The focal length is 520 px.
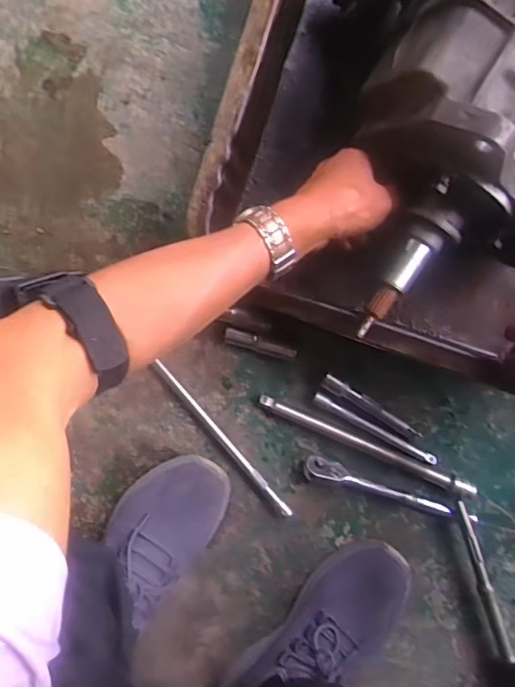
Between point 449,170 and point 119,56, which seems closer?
point 449,170

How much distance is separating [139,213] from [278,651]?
0.487 m

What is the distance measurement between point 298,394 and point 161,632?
317mm

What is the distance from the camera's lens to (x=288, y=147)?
53.8 cm

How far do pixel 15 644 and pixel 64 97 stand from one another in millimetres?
552

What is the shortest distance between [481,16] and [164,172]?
1.085 feet

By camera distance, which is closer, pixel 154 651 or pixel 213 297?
pixel 213 297

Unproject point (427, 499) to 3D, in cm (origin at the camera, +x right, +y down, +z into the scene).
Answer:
(18.5, 17.0, 56.0)

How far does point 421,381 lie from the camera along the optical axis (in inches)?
22.12

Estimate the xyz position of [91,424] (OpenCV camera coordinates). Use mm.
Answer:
(-189, 92, 588)

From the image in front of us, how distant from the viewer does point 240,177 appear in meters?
0.534

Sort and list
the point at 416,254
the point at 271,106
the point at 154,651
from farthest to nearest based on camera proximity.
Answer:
the point at 154,651 → the point at 271,106 → the point at 416,254

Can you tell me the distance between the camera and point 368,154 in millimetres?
438

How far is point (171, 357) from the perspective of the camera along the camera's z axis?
575 millimetres

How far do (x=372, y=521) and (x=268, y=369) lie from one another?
206mm

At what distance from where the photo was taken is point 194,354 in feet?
1.887

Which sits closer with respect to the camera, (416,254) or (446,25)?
(446,25)

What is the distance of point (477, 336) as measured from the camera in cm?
63.3

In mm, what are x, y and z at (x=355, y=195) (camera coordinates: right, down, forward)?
(71, -107, 374)

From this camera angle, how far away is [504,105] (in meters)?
0.357

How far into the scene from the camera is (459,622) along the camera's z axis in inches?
22.95

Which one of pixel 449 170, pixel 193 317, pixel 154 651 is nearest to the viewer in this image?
pixel 193 317

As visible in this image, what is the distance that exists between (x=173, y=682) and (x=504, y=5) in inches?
27.91
